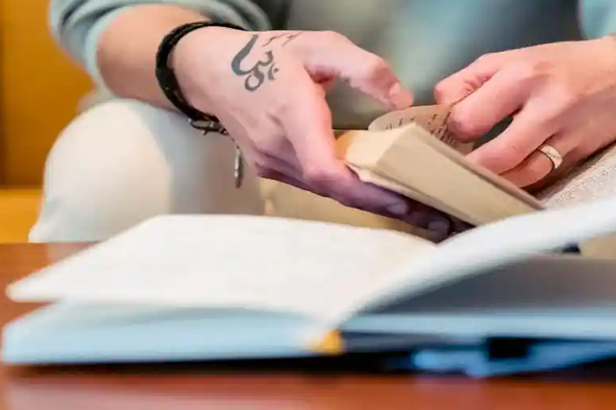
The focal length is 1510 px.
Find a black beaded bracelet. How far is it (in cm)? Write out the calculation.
Location: (174, 83)
Endpoints: (178, 26), (192, 125)
Span in the image = √((192 - 178)² + (125 - 26)²) = 100 px
Physical span ≈ 6.1 cm
Depth = focal length × physical span / span in the image = 1510 × 6.1 / 100 = 92.1 cm
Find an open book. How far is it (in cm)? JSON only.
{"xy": [604, 175], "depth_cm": 82.8}
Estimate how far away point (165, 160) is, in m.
0.92
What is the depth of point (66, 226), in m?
0.92
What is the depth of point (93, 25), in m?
1.00
